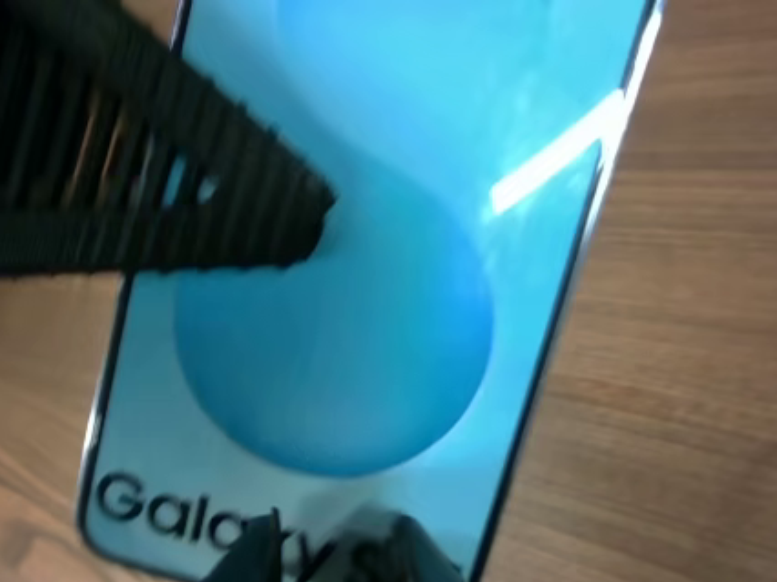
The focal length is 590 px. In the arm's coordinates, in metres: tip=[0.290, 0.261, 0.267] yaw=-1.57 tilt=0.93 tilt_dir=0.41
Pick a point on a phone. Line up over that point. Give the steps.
Phone: pixel (320, 385)
Going straight down, the gripper lands at: (335, 544)
Offset right in the image ≈ 0.002 m
Offset up in the image ≈ 0.024 m
Image right, in the arm's axes = (cos(yaw), sin(yaw)) = (cos(-1.57), sin(-1.57)) = (0.001, -1.000)
Image up, in the arm's axes = (-sin(yaw), cos(yaw)) = (1.000, 0.001)
Move = offset right * image right + offset up * image up = 0.002 * (0.001, -1.000) + 0.024 * (1.000, 0.001) = (0.024, -0.002) m
New position = tip + move = (0.290, 0.261) + (0.024, -0.002) = (0.314, 0.259) m
Distance to move = sqrt(0.024^2 + (-0.002)^2) = 0.024 m
Already lined up (within 0.02 m)? 0.024 >= 0.02, so no
